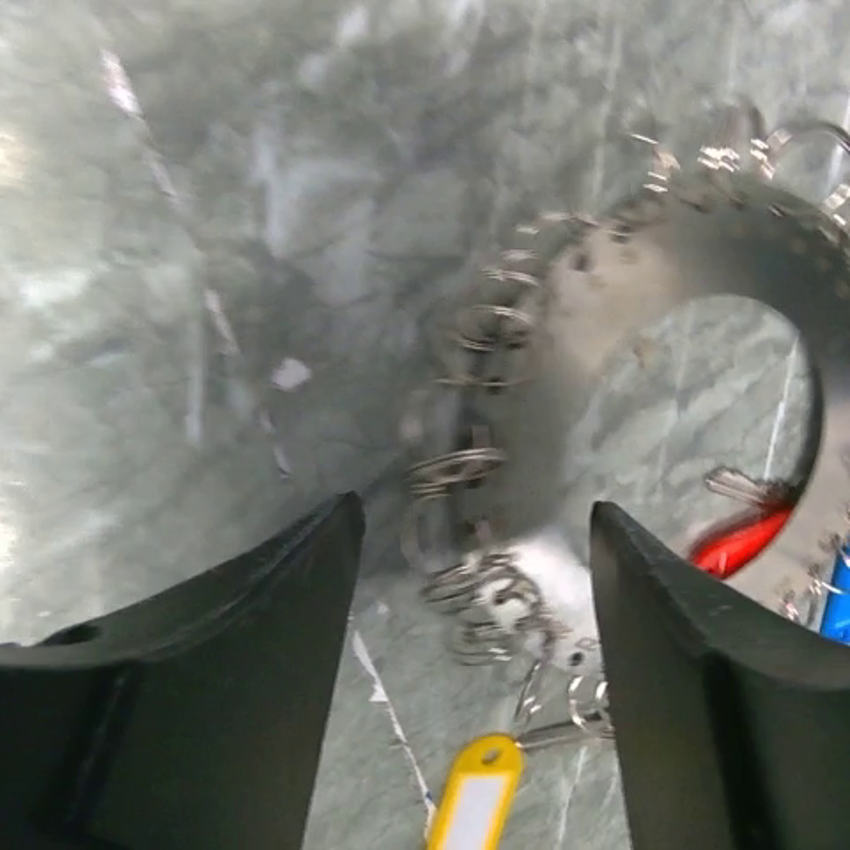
If the image were rotated 90 degrees counterclockwise, would the red key located at (x=721, y=556) be above or below the yellow tag located at (x=480, y=787)?
Answer:
above
Would a line sliding down from the top of the photo reach the blue key located at (x=847, y=610) before the yellow tag located at (x=480, y=787)?
Answer:
yes
Trimming one side off the image so that the red key located at (x=721, y=556) stays in, which side goes, the left or right?
Answer:
left
Taking x as the pixel column, increasing rightward, which object would argmin over x return: the yellow tag located at (x=480, y=787) or the blue key located at (x=847, y=610)?
Answer:
the yellow tag
